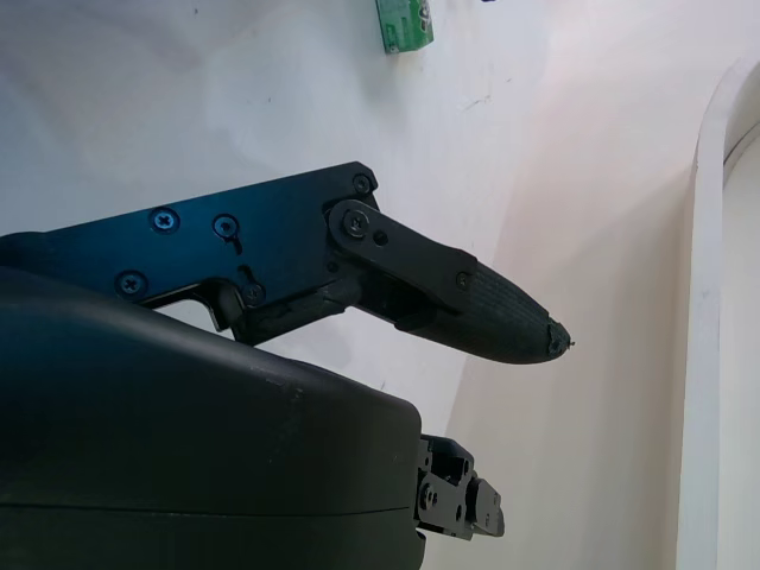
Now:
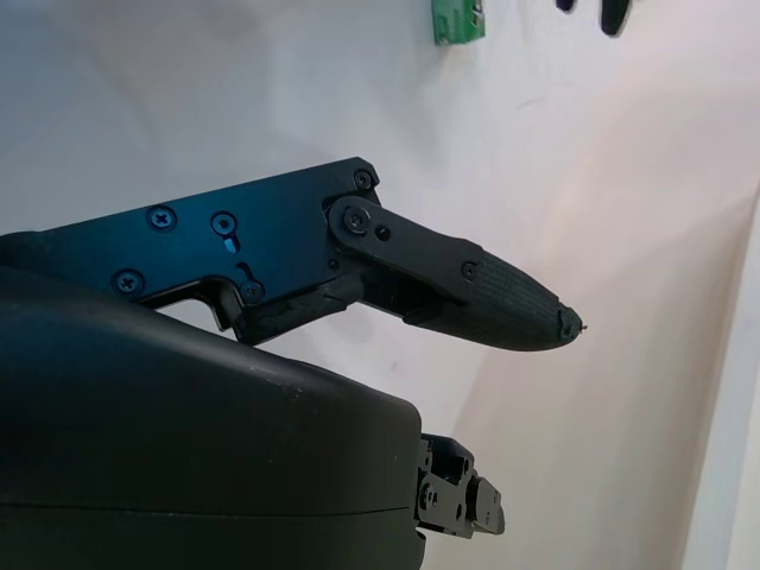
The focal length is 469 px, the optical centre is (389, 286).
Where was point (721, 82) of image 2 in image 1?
[644, 66]
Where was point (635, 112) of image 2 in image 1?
[571, 100]
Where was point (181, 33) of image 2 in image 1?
[127, 62]
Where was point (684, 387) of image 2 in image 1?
[650, 359]
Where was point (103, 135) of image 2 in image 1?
[54, 181]
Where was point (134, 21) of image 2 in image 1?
[75, 53]
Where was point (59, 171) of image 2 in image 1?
[8, 226]
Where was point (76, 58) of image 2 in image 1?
[13, 99]
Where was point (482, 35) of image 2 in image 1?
[431, 39]
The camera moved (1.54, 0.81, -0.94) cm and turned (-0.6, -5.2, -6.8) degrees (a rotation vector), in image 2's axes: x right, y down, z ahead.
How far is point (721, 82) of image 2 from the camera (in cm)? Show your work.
Same point in image 1: (644, 66)
Lens distortion: small
Without the rotation = (644, 66) rotated by (0.6, 5.2, 6.8) degrees = (730, 83)
Disparity in x = 730 − 721 = 9 px, too small to triangulate
Estimated depth ≈ 114.1 cm
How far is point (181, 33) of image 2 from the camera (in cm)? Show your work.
Same point in image 1: (127, 62)
Lens distortion: small
Without the rotation = (127, 62) rotated by (0.6, 5.2, 6.8) degrees = (206, 40)
Disparity in x = 206 − 181 = 25 px
Pixels from centre = 206 − 389 = -183 px
Depth = (focal length × move right − pixels from centre × move ahead) / disparity = (469 × 1.54 − (-183) × (-0.94)) / 25 = (722.26 − 172.02) / 25 = 550.24 / 25 = 22.0 cm
